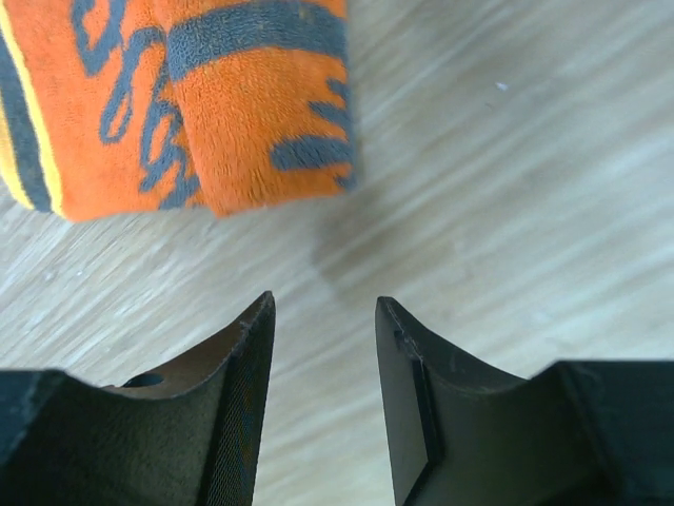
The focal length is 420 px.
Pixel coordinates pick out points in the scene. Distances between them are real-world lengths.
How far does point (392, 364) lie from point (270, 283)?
0.087m

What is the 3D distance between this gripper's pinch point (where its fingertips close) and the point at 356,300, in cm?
2.6

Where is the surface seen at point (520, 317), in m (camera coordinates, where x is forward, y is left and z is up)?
(0.157, -0.070, -0.024)

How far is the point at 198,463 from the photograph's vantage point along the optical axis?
62 millimetres

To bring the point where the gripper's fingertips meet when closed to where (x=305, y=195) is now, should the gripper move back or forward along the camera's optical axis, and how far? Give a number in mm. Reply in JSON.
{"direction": "back", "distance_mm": 21}

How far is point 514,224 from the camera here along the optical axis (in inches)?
5.83

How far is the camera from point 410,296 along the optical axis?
166 mm

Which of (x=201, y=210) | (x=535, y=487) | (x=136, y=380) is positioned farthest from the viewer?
(x=201, y=210)

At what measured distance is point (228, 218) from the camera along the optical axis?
0.178m

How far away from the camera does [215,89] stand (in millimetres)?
119

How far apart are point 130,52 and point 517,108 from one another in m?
0.137

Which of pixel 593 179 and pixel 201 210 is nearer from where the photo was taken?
pixel 593 179

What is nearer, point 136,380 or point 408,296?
point 136,380

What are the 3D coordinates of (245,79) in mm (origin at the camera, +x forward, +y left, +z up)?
(118, 26, 50)

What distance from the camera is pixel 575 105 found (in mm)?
133

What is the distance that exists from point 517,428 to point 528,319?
0.404ft

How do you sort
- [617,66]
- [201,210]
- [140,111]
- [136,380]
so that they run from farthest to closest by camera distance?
[201,210] > [140,111] > [617,66] > [136,380]

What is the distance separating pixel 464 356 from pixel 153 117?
0.135 metres

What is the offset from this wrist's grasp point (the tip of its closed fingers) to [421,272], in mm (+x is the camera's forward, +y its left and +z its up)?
(13, -36, 11)

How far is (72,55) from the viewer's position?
0.514 feet

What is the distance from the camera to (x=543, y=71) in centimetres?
13.3

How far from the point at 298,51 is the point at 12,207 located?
178 mm

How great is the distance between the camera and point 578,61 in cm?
12.9

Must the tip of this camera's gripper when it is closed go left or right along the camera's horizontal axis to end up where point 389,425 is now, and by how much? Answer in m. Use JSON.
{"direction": "right", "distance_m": 0.017}

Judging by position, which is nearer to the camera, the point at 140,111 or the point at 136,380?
the point at 136,380

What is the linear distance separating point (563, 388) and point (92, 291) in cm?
22.4

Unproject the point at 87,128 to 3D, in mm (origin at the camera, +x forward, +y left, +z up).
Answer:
(163, 100, 51)
